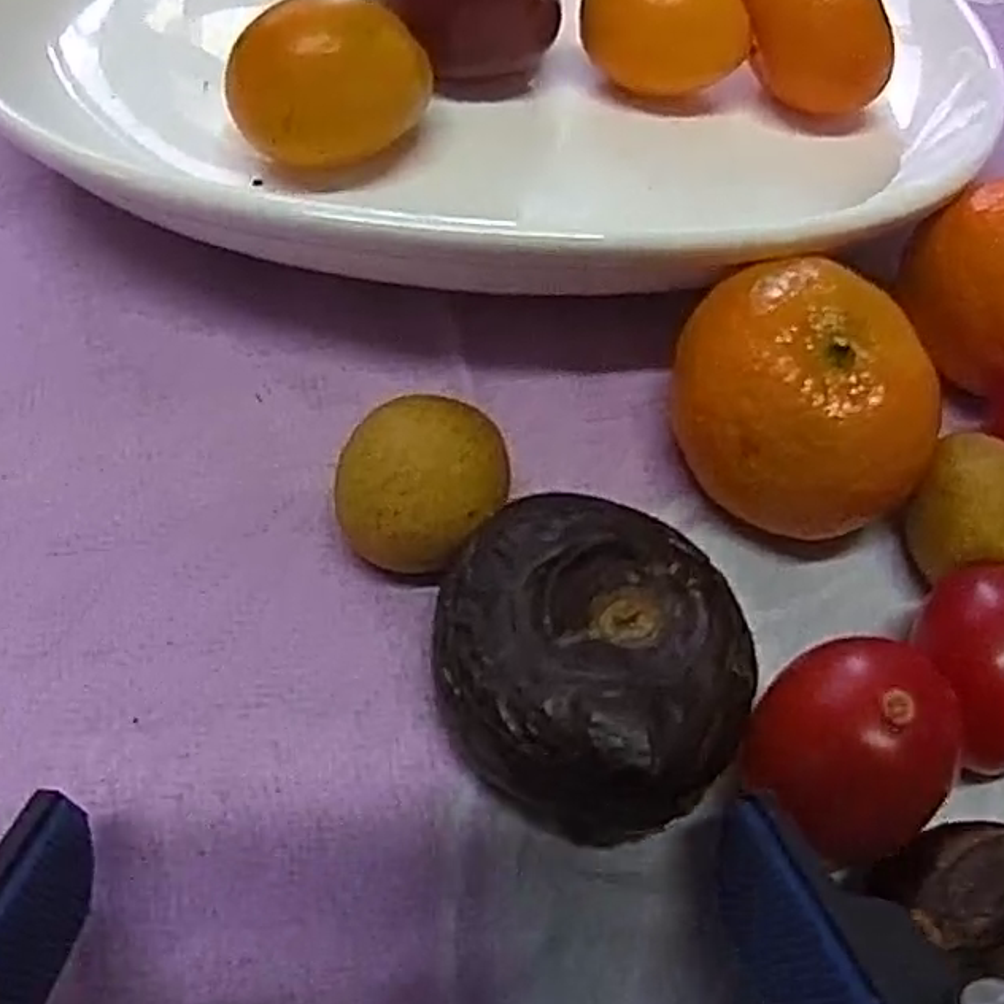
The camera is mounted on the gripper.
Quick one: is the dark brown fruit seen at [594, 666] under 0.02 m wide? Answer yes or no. No.
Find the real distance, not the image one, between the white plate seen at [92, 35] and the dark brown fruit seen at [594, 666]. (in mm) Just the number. 206
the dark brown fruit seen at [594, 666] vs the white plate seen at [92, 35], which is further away white plate
